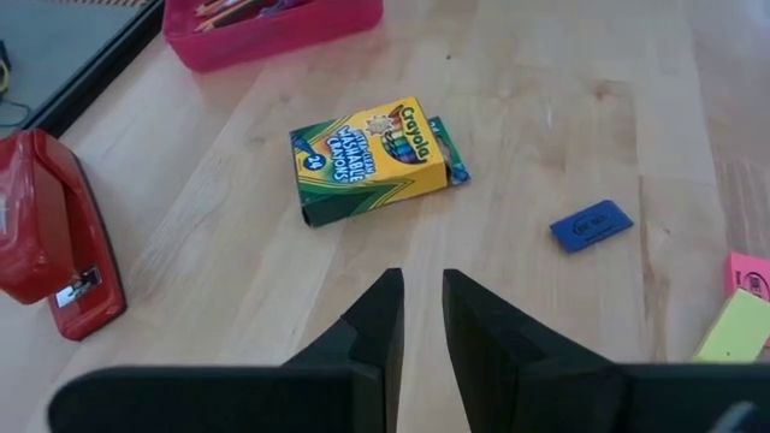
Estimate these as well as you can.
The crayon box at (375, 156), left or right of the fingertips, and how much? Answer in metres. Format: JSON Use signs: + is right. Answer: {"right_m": -0.019}
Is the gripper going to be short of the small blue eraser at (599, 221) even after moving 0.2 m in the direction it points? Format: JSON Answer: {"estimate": false}
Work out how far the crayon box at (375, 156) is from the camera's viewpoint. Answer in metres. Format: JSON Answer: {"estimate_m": 0.262}
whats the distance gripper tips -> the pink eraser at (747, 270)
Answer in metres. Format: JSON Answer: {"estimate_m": 0.213}
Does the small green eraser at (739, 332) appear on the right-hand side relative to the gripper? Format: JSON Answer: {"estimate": true}
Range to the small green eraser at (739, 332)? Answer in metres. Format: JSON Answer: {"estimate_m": 0.191}
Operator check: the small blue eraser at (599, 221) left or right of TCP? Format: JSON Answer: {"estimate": "right"}
